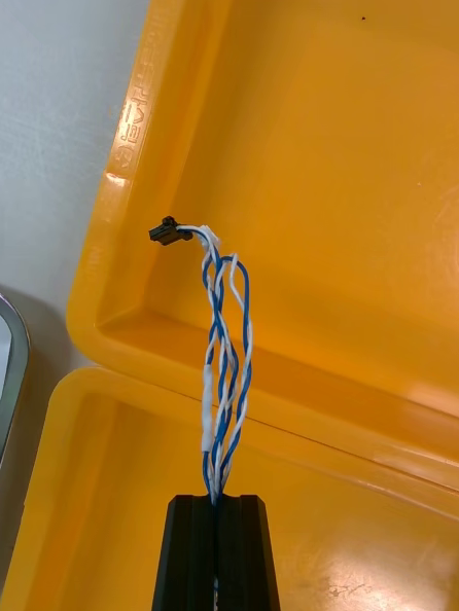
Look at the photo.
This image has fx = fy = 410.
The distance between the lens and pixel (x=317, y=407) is 20.3 centimetres.
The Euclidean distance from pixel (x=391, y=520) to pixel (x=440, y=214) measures 20.1 centimetres.
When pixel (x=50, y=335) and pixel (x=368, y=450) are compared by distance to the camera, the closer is pixel (x=368, y=450).
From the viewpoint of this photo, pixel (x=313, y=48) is 23.6 centimetres away.
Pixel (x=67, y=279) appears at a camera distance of 27.1 centimetres.
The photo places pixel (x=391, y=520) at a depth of 27.1 centimetres.
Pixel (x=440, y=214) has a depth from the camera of 24.2 centimetres.
